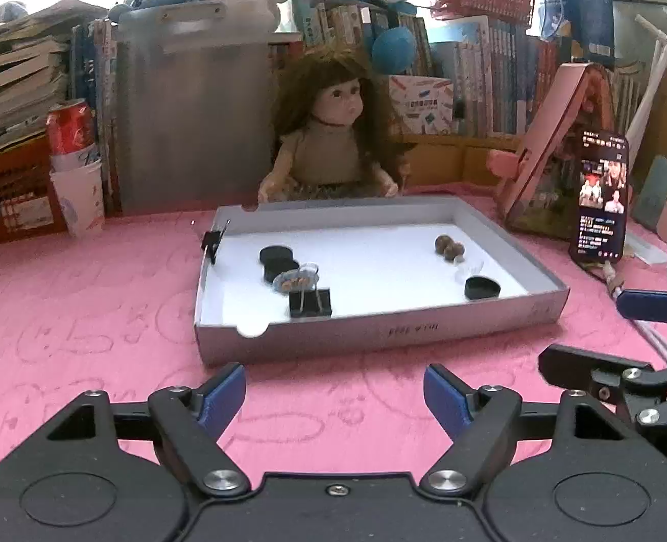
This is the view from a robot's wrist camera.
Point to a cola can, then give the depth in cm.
70,126, 36.1 cm
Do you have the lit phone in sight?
yes
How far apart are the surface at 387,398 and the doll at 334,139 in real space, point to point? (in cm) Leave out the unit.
35.1
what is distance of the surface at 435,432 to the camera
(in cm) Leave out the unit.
20.6
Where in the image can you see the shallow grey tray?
380,333
